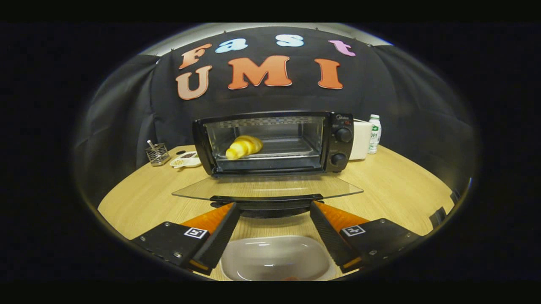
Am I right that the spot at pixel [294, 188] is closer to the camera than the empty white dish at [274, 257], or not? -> No.
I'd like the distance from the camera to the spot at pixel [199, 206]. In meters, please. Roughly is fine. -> 0.27 meters.
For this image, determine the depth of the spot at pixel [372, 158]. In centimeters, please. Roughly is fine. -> 48 centimeters.
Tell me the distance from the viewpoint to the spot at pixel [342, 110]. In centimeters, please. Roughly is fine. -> 74 centimeters.
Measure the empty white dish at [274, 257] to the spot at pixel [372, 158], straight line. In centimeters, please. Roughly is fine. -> 56 centimeters.
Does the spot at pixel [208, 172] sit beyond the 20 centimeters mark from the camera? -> Yes.
